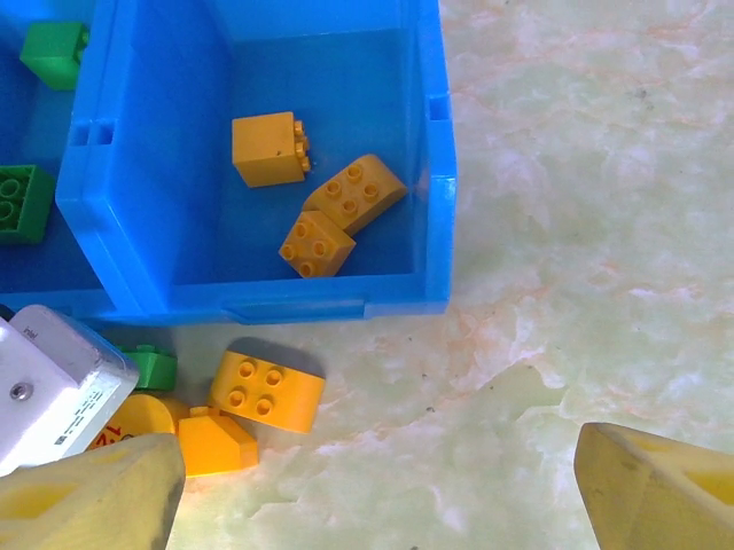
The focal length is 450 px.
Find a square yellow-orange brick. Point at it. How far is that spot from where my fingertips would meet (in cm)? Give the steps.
Where the fingertips would meet: at (378, 450), depth ≈ 9.3 cm
Square yellow-orange brick: at (268, 142), depth ≈ 27.3 cm
Ahead = object depth - fingertip depth = 27.3 - 9.3 = 18.0 cm
Right of the fingertips ≈ -6.4 cm
Down from the fingertips ≈ -11.8 cm
Straight-line distance = sqrt(ahead^2 + right^2 + down^2) = sqrt(18.0^2 + (-6.4)^2 + (-11.8)^2) = 22.5 cm
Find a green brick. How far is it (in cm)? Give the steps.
Position in the image: (26, 186)
Edge pixels: (28, 166), (28, 243)
Span in the image = 243 - 166 = 77 px
Actual span ≈ 5.1 cm
Distance = focal length * actual span / span in the image = 450 * 5.1 / 77 = 29.8 cm
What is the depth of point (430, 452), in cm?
24.7
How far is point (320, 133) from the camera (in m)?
0.31
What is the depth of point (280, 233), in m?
0.29
